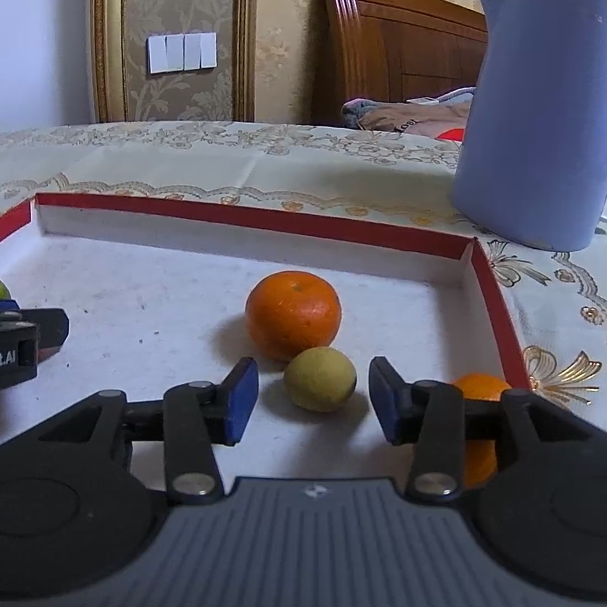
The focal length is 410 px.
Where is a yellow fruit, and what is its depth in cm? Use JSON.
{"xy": [320, 379], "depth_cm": 15.4}
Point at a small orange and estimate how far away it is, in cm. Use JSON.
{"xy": [483, 387], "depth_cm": 12.5}
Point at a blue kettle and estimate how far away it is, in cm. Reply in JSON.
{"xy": [547, 110], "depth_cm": 26.6}
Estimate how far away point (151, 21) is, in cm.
75.6
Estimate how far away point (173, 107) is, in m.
0.902
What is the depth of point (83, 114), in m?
0.840
